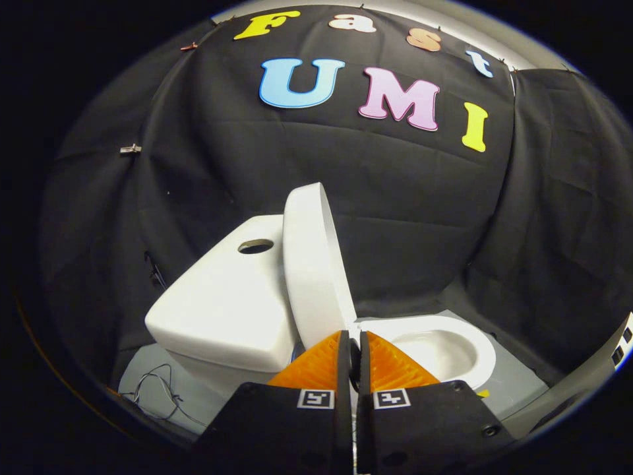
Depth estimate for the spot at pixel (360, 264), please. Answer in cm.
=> The camera is 90.4cm from the spot at pixel (360, 264).
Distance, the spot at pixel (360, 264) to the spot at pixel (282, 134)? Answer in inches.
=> Looks like 26.5in.
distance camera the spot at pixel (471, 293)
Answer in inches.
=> Its depth is about 38.7in.
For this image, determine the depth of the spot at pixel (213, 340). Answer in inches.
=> 4.7in.
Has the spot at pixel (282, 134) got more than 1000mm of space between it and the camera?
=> No.
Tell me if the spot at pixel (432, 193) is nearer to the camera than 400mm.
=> No.
